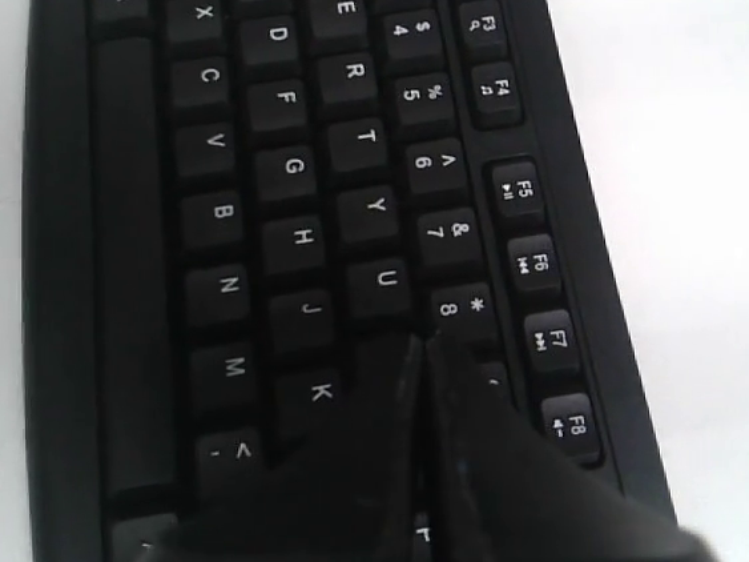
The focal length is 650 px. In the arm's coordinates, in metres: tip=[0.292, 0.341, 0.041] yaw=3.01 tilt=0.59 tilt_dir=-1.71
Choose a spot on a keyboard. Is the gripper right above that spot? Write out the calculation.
Keyboard: pixel (297, 165)
Going straight down, the gripper lands at: (416, 410)
Offset right in the image ≈ -0.031 m
Offset up in the image ≈ 0.060 m
Image right, in the arm's axes = (cos(yaw), sin(yaw)) = (cos(3.01), sin(3.01)) = (-0.991, 0.131)
Image up, in the arm's axes = (-sin(yaw), cos(yaw)) = (-0.131, -0.991)
Move = offset right × image right + offset up × image up = -0.031 × (-0.991, 0.131) + 0.060 × (-0.131, -0.991) = (0.023, -0.064) m
New position = tip + move = (0.292, 0.341) + (0.023, -0.064) = (0.315, 0.277) m
Length of the move = √(0.023² + (-0.064)²) = 0.068 m
Lined up (within 0.02 m)? 0.068 ≥ 0.02, so no
